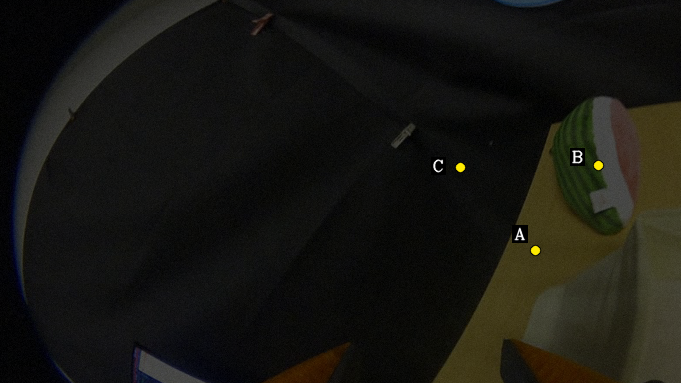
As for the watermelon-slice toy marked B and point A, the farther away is point A.
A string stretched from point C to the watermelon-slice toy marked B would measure 68.6 cm.
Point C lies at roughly 98.1 cm from the camera.
